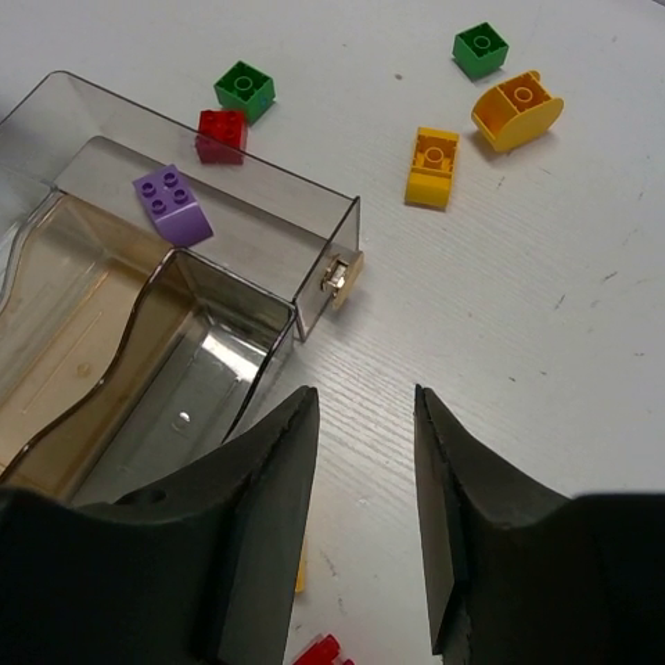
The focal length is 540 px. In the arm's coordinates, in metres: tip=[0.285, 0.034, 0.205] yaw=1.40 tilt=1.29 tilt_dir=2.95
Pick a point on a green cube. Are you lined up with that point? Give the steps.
Green cube: pixel (478, 49)
Where the gripper would land if lowered straight down: (355, 494)
Error right in the image ≈ 0.090 m
Error up in the image ≈ 0.345 m
Image right, in the arm's axes = (cos(yaw), sin(yaw)) = (cos(1.40), sin(1.40)) = (0.170, 0.985)
Image up, in the arm's axes = (-sin(yaw), cos(yaw)) = (-0.985, 0.170)
Move = error right × image right + error up × image up = 0.090 × (0.170, 0.985) + 0.345 × (-0.985, 0.170) = (-0.325, 0.147) m
New position = tip + move = (0.285, 0.034) + (-0.325, 0.147) = (-0.040, 0.181) m
Length of the move = √((-0.325)² + 0.147²) = 0.357 m
Lined up (within 0.02 m)? 0.357 ≥ 0.02, so no
